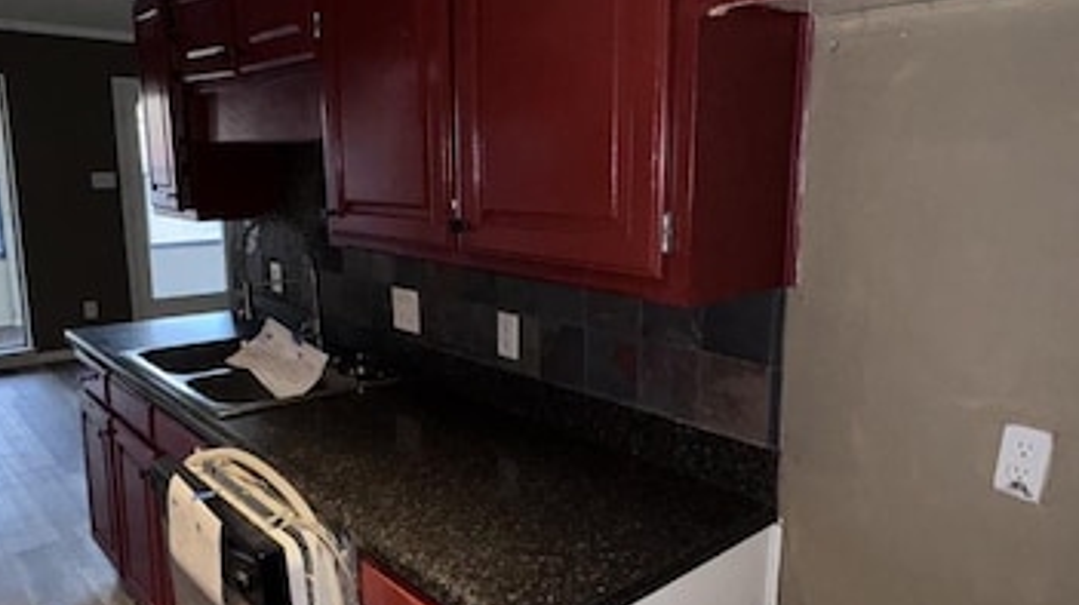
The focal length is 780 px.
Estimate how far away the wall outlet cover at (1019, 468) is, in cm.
118.0
